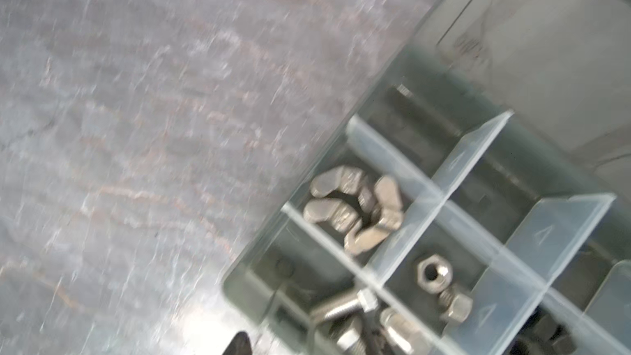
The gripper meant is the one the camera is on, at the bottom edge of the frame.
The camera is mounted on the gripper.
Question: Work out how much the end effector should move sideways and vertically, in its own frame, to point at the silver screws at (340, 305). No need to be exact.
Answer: Right: 3 cm and down: 7 cm

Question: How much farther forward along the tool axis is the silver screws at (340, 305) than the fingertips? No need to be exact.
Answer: 8 cm

